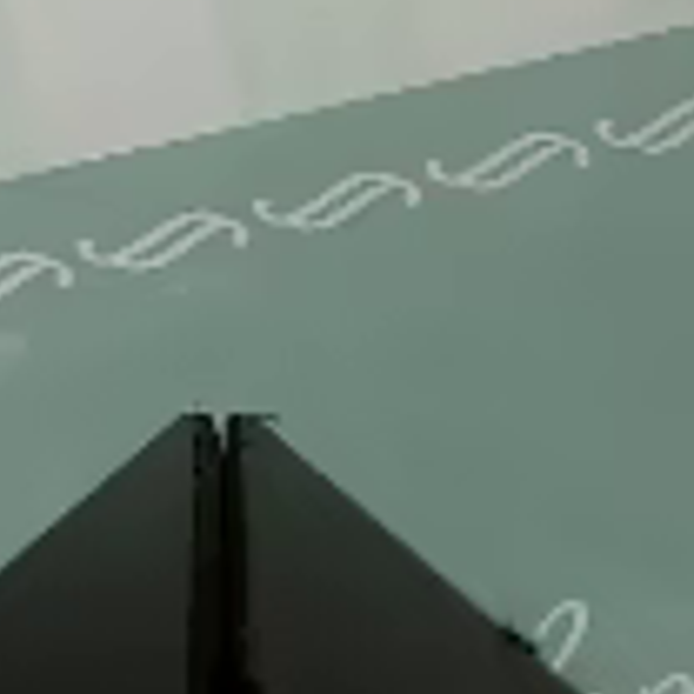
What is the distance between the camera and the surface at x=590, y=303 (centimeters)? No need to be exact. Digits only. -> 33
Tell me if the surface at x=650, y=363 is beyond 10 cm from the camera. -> yes
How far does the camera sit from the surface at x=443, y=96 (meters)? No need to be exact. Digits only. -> 0.32
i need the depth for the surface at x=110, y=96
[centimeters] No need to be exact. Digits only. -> 30
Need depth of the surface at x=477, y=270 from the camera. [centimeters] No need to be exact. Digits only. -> 32
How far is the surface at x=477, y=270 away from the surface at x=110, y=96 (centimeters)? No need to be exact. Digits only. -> 8
